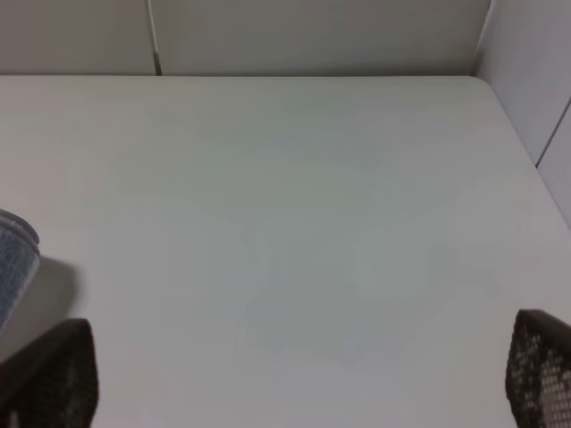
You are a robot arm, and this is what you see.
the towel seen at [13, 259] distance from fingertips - 12.8 inches.
